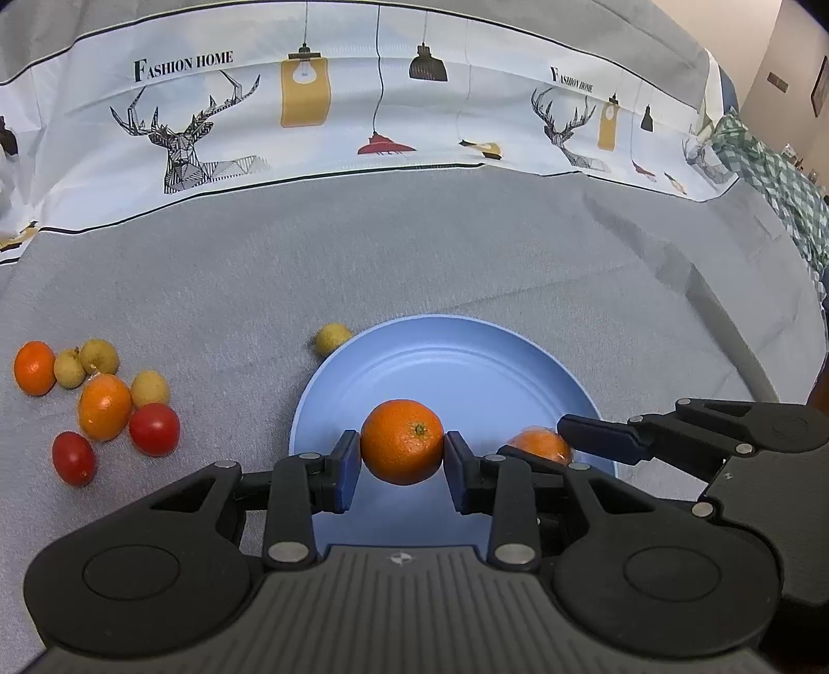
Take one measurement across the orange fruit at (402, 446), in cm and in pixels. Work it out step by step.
Physical size ≈ 3.5 cm
Edge pixels: (402, 399), (402, 485)
Size in pixels = 485 - 399 = 86 px
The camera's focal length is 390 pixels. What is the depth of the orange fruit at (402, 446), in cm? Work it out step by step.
Distance from the camera = focal length × physical size / size in pixels = 390 × 3.5 / 86 = 15.9 cm
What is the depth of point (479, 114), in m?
0.51
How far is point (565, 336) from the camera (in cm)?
31.8
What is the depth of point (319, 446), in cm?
20.9
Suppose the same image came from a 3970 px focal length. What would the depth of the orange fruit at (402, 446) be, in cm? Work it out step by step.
Distance from the camera = focal length × physical size / size in pixels = 3970 × 3.5 / 86 = 161.6 cm
